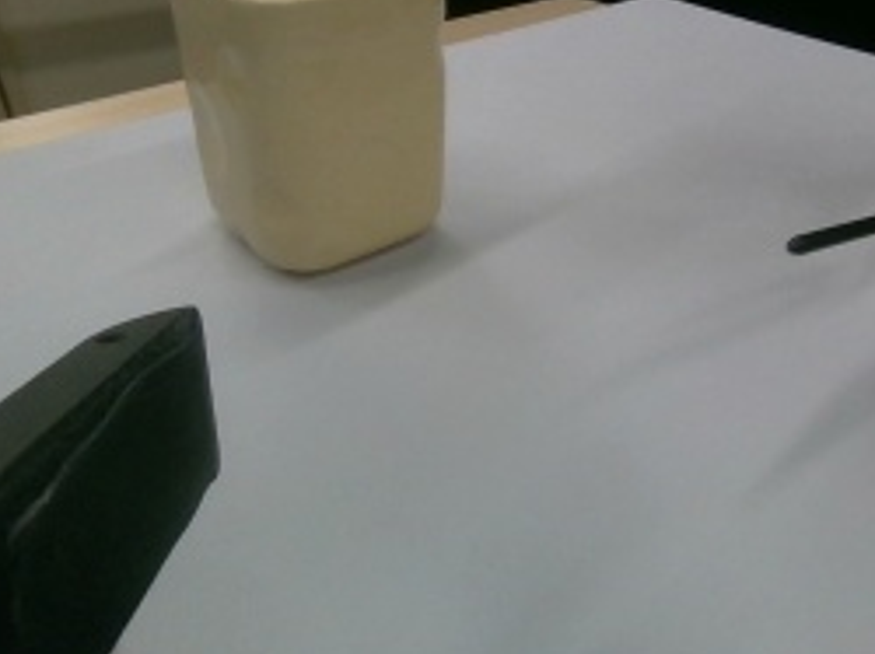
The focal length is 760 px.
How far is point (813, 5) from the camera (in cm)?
112.6
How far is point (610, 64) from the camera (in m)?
0.532
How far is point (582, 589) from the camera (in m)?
0.195
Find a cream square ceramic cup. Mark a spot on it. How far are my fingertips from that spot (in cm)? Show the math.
Where the fingertips would meet: at (563, 333), depth ≈ 11.4 cm
Cream square ceramic cup: at (309, 40), depth ≈ 24.6 cm
Ahead = object depth − fingertip depth = 24.6 − 11.4 = 13.2 cm
Right of the fingertips ≈ -7.1 cm
Down from the fingertips ≈ -8.6 cm
Distance = √(ahead² + right² + down²) = √(13.2² + (-7.1)² + (-8.6)²) = 17.3 cm
